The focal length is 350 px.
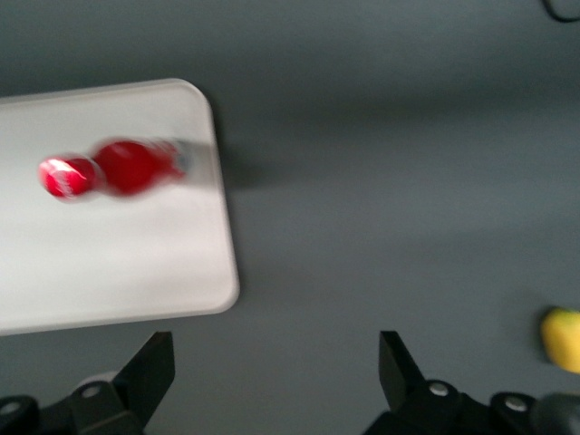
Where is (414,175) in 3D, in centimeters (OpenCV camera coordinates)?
(13.7, -4.8, 39.6)

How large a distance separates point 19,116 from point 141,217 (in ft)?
0.549

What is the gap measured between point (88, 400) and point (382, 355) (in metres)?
0.096

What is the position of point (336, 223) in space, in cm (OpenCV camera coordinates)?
(4.9, 0.6, 40.6)

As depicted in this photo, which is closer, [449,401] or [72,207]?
[449,401]

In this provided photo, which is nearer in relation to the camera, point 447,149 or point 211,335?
point 447,149

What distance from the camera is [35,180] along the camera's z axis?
391 mm

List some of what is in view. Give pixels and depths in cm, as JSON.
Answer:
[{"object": "yellow lemon", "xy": [562, 337], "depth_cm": 40.5}, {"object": "bottle", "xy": [117, 168], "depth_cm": 26.2}, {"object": "tray", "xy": [108, 262], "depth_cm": 41.1}]

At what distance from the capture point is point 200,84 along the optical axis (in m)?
0.374

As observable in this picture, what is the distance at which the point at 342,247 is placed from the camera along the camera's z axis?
1.351 ft

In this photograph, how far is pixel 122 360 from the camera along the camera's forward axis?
439 mm

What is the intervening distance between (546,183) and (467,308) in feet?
0.567

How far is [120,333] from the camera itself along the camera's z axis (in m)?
0.431

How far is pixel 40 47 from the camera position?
36.4 cm

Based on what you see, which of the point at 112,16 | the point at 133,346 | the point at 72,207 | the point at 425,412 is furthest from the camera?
the point at 133,346

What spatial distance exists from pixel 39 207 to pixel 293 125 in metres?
0.305

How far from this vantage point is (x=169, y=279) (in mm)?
415

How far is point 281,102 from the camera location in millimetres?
378
